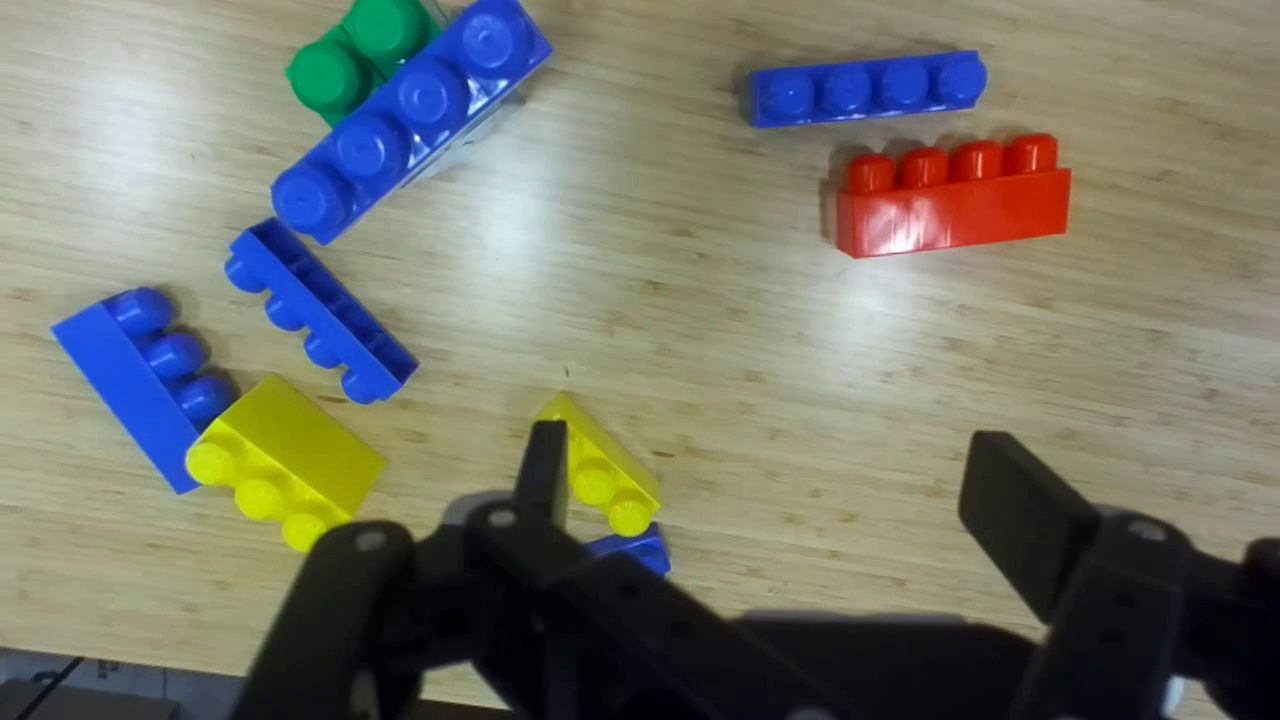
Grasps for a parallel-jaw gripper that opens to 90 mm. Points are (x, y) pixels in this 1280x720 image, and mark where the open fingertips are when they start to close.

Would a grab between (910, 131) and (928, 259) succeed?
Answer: Yes

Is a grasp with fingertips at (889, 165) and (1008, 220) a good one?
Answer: No

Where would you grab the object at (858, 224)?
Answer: [[940, 257], [944, 125]]

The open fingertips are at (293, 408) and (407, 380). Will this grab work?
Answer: No

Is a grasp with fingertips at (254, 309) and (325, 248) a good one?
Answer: Yes

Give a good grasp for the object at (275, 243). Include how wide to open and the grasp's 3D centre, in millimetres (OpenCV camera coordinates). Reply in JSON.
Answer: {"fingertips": [[293, 343], [359, 282]], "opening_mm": 60, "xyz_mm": [-196, -31, 458]}

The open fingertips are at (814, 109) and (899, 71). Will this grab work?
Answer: No

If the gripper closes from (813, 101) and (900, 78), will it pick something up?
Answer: No

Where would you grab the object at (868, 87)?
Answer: [[856, 136], [857, 42]]

